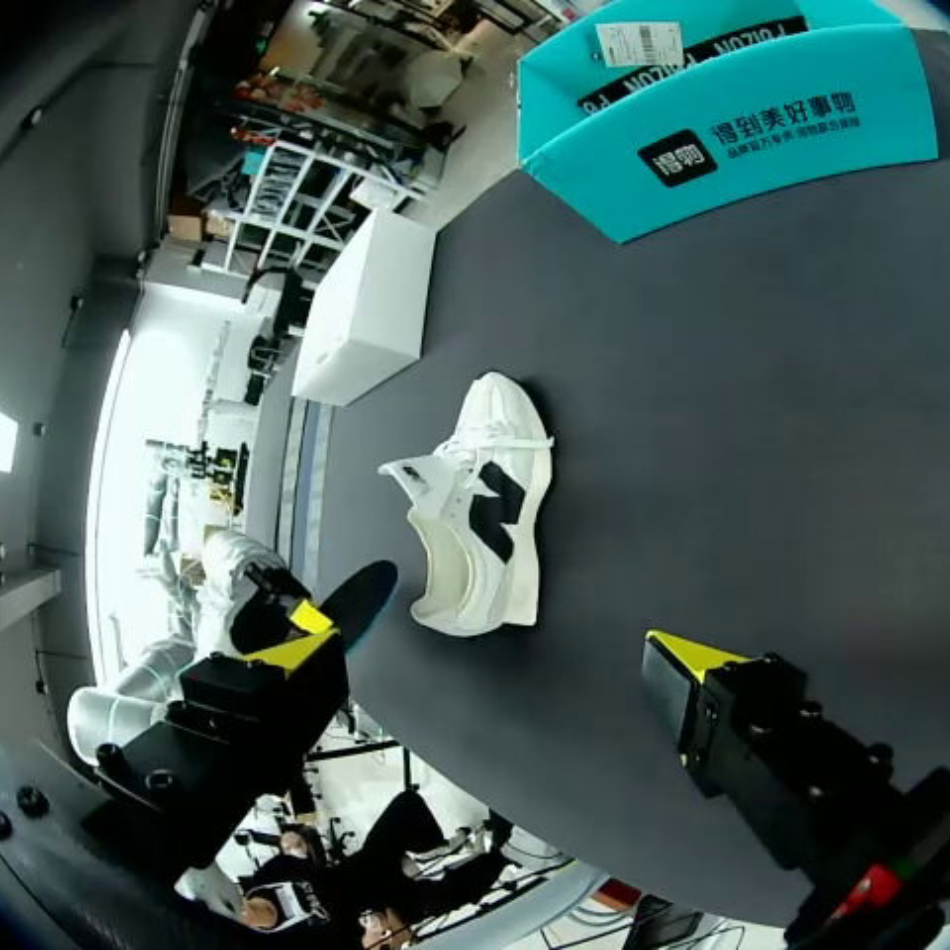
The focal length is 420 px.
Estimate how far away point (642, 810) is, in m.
0.29
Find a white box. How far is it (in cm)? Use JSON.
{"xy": [363, 331], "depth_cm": 62.1}
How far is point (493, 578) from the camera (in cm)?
39.8
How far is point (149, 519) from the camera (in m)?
1.25
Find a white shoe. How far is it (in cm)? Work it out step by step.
Pixel: (477, 493)
Edge pixels: (410, 521), (547, 490)
Size in pixels = √((547 − 410)² + (521 − 490)²) = 140 px
Actual size ≈ 14.5 cm
Depth = focal length × actual size ÷ size in pixels = 420 × 14.5 ÷ 140 = 43.5 cm
